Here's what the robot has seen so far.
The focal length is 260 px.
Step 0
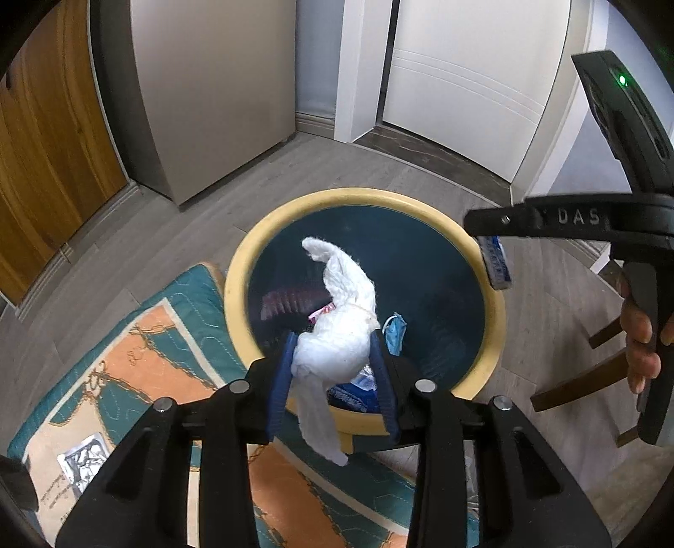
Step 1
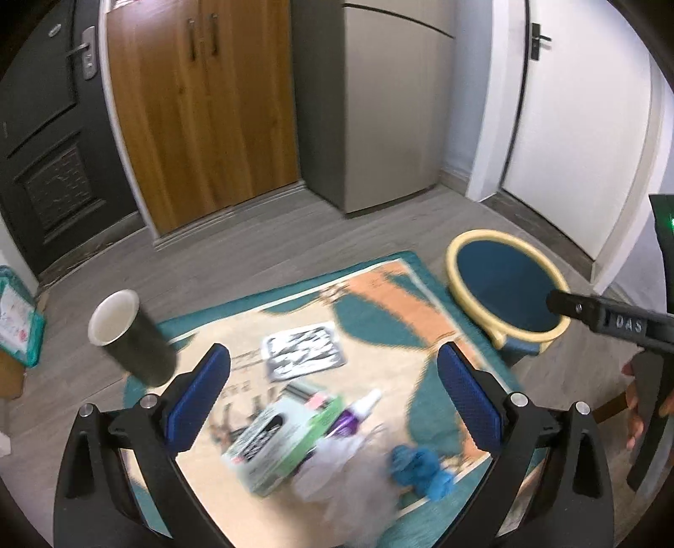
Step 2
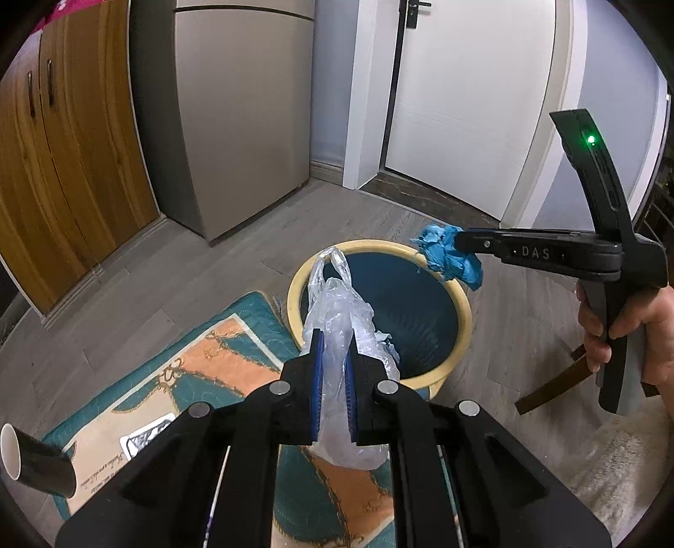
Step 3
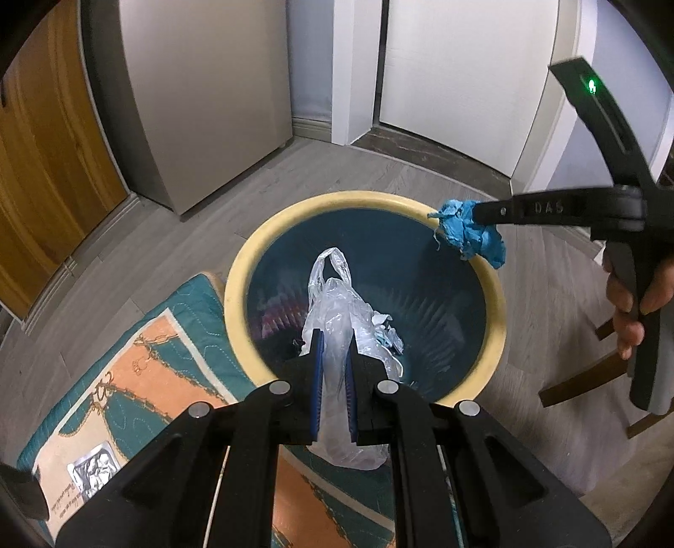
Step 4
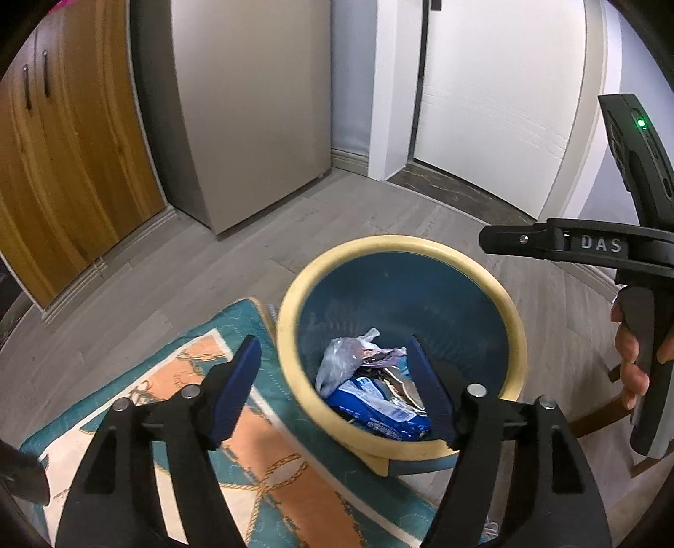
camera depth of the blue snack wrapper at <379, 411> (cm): 31
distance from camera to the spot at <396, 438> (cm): 28
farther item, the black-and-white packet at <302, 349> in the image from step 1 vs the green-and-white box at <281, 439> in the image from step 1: black-and-white packet
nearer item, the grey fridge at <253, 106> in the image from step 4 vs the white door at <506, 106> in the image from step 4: grey fridge
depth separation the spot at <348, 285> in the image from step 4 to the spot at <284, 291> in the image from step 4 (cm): 28
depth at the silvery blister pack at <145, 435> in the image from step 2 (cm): 21
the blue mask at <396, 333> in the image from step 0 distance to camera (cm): 39
